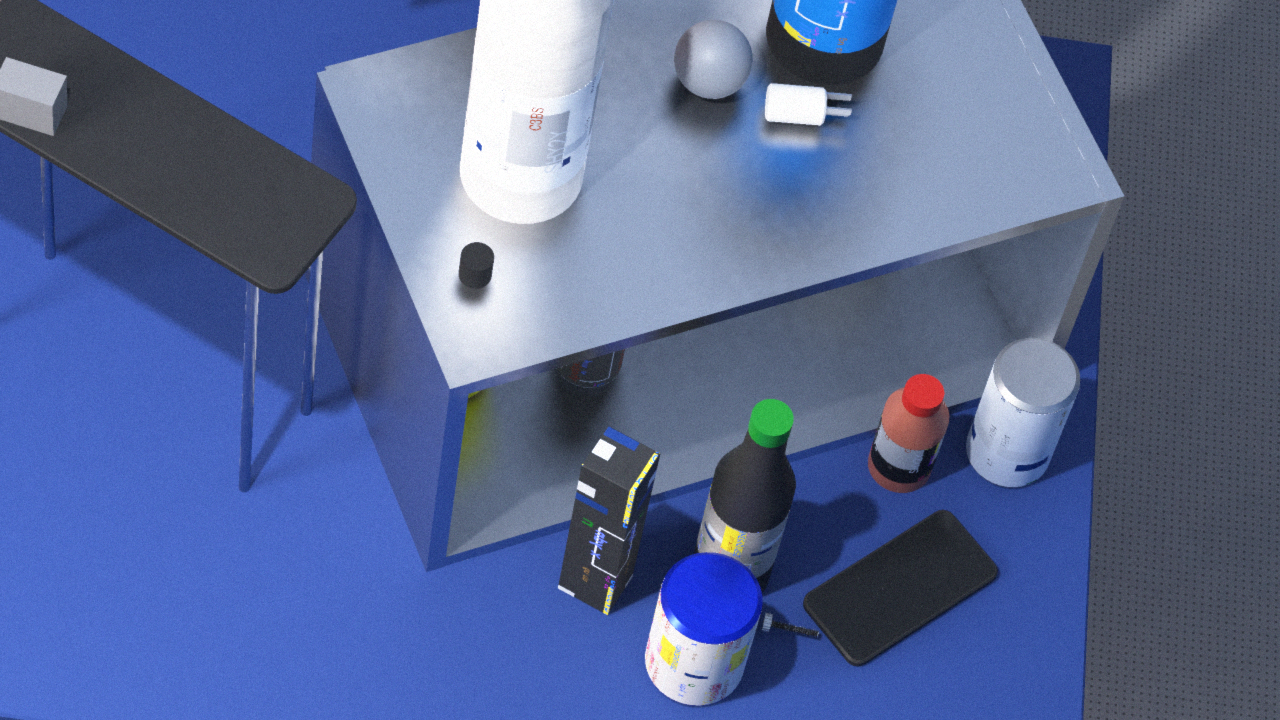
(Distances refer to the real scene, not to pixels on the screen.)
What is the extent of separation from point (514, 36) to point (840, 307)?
0.564m

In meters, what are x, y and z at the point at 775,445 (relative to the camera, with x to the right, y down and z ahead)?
(0.095, 0.060, 2.720)

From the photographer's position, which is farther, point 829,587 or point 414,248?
point 829,587

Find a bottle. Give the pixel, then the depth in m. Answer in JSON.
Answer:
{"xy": [909, 435], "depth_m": 2.893}

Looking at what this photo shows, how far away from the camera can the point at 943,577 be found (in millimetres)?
2919

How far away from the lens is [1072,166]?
9.200 ft

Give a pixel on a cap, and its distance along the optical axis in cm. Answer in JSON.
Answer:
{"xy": [476, 265], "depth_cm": 267.8}

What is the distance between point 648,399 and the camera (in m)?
2.963

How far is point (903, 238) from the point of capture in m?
2.756

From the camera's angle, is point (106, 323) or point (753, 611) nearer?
point (753, 611)

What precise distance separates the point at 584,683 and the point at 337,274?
1.173 feet

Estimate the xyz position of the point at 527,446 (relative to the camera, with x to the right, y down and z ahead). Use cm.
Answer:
(-8.5, 6.6, 293.1)

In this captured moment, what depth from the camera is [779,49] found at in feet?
9.228

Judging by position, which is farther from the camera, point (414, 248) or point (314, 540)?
point (314, 540)

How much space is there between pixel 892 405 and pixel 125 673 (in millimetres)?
603

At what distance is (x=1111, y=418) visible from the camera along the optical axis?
3816 millimetres

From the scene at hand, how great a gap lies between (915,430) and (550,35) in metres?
0.518

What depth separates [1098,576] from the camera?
372.2 centimetres

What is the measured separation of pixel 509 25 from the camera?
8.326ft
